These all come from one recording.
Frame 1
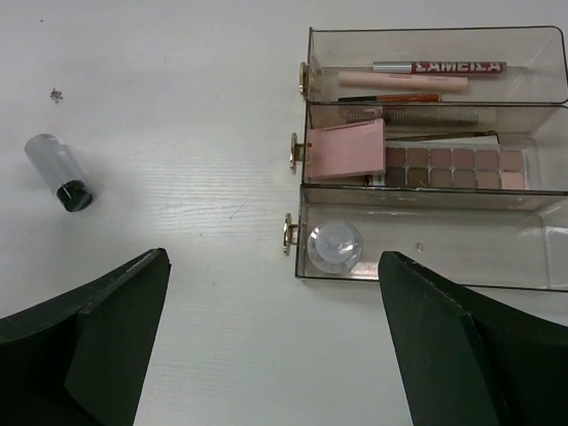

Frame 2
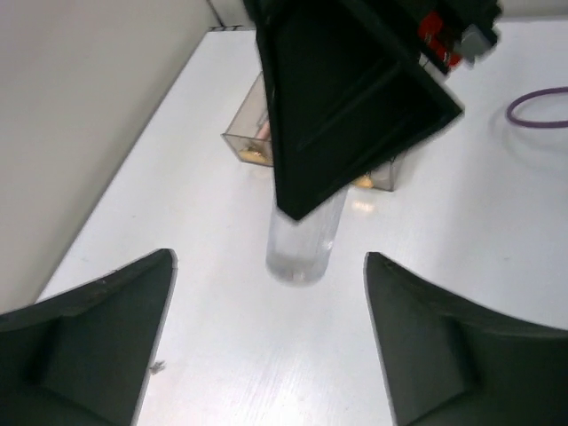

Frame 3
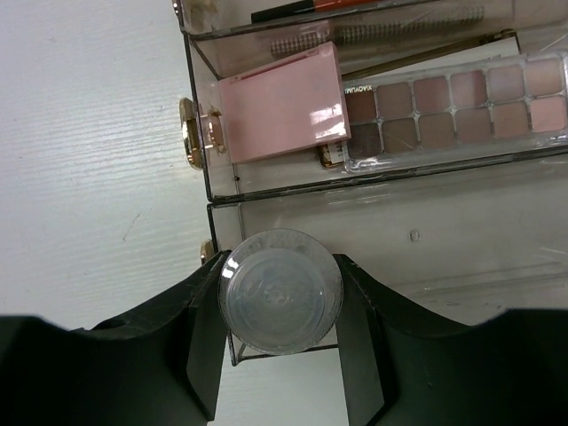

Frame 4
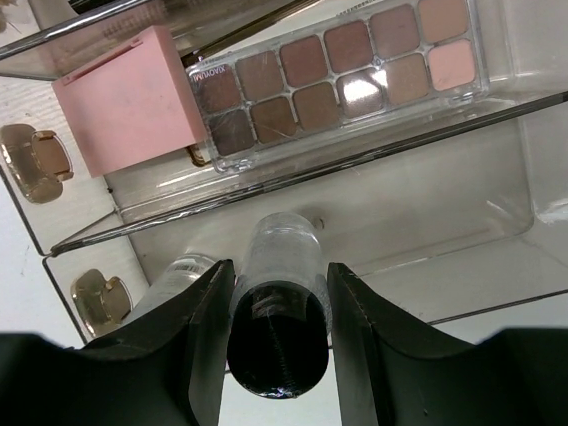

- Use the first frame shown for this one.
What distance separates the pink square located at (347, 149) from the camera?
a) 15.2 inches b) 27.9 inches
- a
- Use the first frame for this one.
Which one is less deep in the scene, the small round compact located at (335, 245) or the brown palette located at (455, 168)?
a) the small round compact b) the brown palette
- a
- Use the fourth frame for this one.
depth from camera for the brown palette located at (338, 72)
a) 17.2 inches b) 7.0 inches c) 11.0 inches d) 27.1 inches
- b
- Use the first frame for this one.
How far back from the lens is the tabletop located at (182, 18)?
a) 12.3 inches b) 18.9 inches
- b
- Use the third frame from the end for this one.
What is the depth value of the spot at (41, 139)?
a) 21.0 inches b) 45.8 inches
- a
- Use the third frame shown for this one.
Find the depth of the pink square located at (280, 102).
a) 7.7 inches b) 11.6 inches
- a
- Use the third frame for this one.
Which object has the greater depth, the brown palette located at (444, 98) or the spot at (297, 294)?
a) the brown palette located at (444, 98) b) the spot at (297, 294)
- a
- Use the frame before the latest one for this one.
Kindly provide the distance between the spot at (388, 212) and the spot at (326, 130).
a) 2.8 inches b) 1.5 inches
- a
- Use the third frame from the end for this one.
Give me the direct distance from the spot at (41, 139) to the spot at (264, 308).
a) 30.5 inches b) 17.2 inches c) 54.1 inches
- b
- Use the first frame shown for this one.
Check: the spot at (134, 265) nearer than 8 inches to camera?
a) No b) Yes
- b
